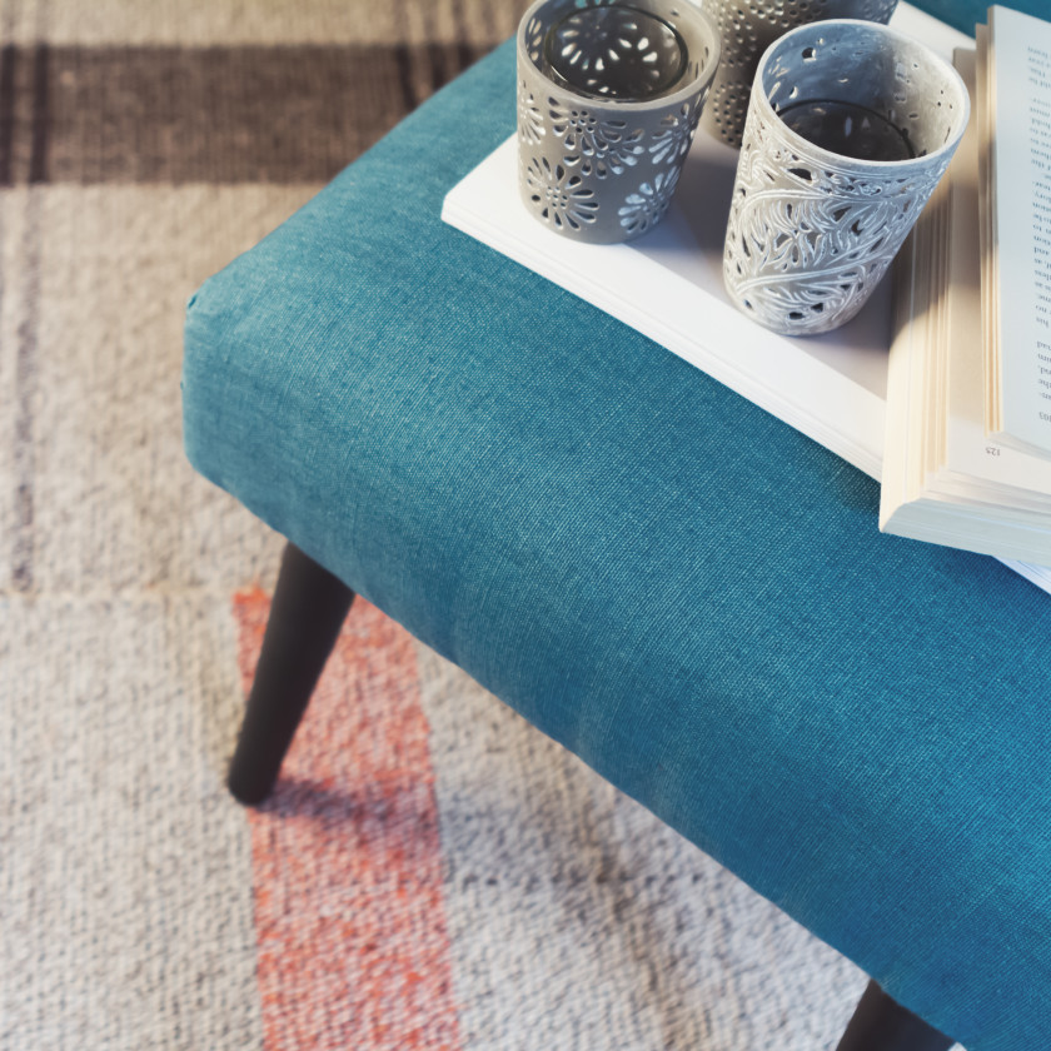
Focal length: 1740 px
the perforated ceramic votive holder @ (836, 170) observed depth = 567 millimetres
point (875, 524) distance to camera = 608 millimetres
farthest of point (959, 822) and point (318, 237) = point (318, 237)
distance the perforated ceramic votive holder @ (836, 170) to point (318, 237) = 206 millimetres
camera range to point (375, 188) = 682 millimetres
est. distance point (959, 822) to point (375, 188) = 324 millimetres
